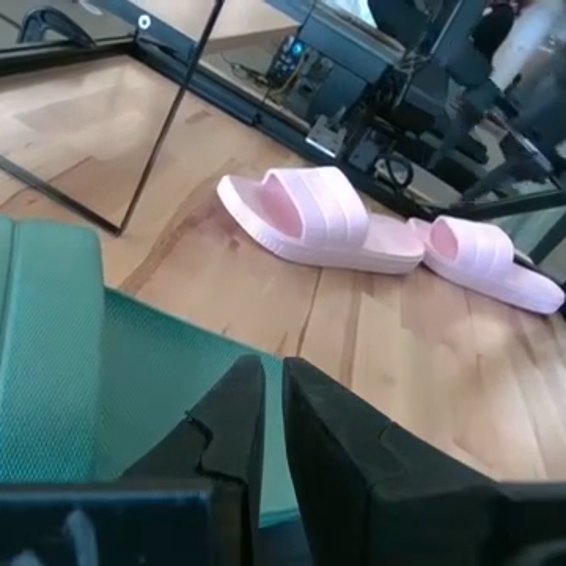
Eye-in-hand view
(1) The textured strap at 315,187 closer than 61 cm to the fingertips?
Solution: yep
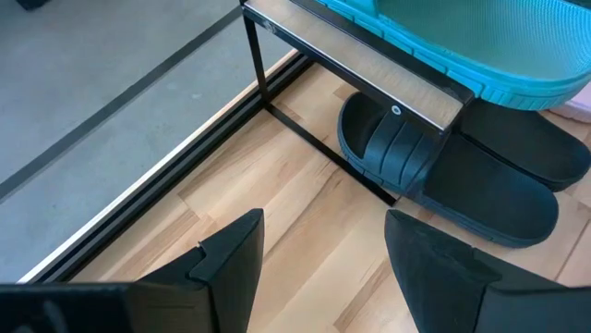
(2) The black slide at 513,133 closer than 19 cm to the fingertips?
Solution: nope
